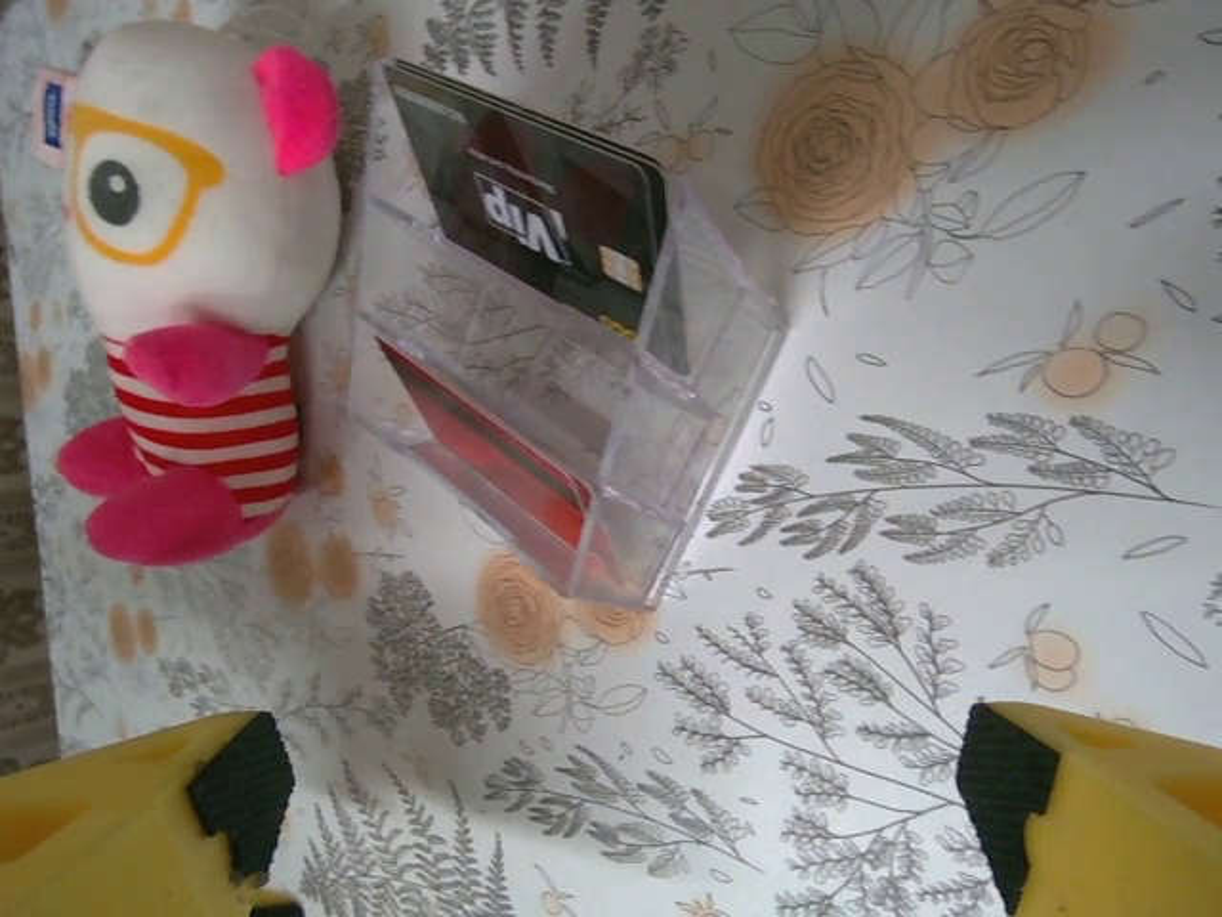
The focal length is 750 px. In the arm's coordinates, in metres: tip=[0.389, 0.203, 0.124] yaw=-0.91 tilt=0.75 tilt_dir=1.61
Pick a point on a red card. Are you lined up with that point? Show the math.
Red card: at (487, 449)
Where the gripper would land, going straight down: (895, 589)
Offset right in the image ~ -0.101 m
Offset up in the image ~ 0.036 m
Image right, in the arm's axes = (cos(yaw), sin(yaw)) = (cos(-0.91), sin(-0.91)) = (0.614, -0.790)
Image up, in the arm's axes = (-sin(yaw), cos(yaw)) = (0.790, 0.614)
Move = offset right * image right + offset up * image up = -0.101 * (0.614, -0.790) + 0.036 * (0.790, 0.614) = (-0.034, 0.102) m
New position = tip + move = (0.389, 0.203) + (-0.034, 0.102) = (0.355, 0.305) m
Length of the move = sqrt((-0.034)**2 + 0.102**2) = 0.108 m
Lined up (within 0.02 m)? 0.108 >= 0.02, so no
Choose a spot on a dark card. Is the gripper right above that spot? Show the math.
Dark card: at (543, 201)
Where the gripper would land, going straight down: (895, 589)
Offset right in the image ~ -0.058 m
Offset up in the image ~ 0.090 m
Image right, in the arm's axes = (cos(yaw), sin(yaw)) = (cos(-0.91), sin(-0.91)) = (0.614, -0.790)
Image up, in the arm's axes = (-sin(yaw), cos(yaw)) = (0.790, 0.614)
Move = offset right * image right + offset up * image up = -0.058 * (0.614, -0.790) + 0.090 * (0.790, 0.614) = (0.035, 0.101) m
New position = tip + move = (0.389, 0.203) + (0.035, 0.101) = (0.424, 0.304) m
Length of the move = sqrt(0.035**2 + 0.101**2) = 0.107 m
Lined up (within 0.02 m)? 0.107 >= 0.02, so no
